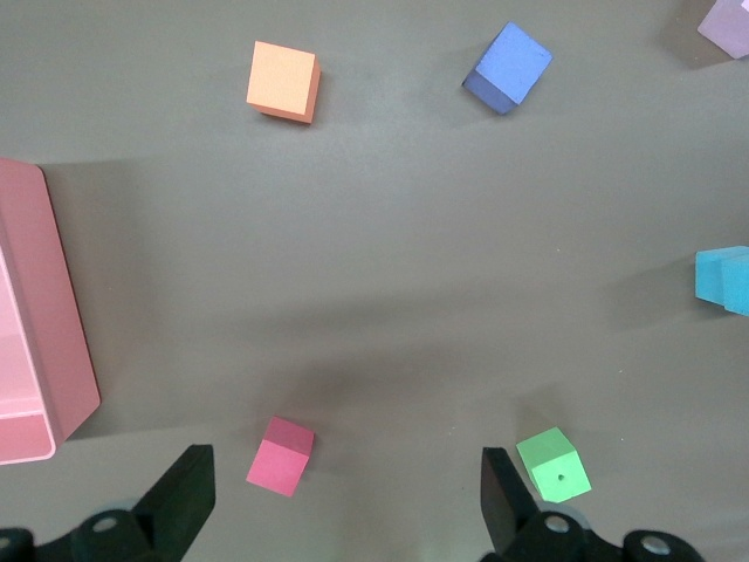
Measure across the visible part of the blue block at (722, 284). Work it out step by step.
Actual size ≈ 6.9 cm
Opposite edges: (722, 248), (722, 305)
Size in the image = 305 - 248 = 57 px
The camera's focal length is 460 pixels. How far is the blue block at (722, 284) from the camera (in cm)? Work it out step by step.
Depth = focal length × actual size / size in the image = 460 × 6.9 / 57 = 55.7 cm
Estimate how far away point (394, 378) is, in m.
0.578
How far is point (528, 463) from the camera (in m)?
0.561
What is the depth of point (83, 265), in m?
0.533
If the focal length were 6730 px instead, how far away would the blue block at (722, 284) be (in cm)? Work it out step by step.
Depth = focal length × actual size / size in the image = 6730 × 6.9 / 57 = 814.7 cm
